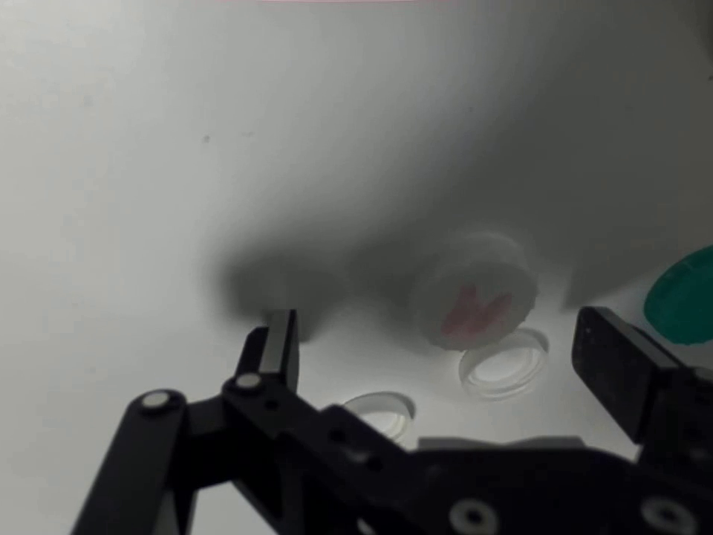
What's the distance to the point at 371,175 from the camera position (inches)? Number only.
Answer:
5.1
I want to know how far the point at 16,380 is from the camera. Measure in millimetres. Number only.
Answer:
150
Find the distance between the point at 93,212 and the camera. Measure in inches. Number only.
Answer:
4.8
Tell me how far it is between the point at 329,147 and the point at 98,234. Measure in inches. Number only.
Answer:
2.4
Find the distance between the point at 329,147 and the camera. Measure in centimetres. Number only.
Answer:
12.3
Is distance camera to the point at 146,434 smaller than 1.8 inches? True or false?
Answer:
false
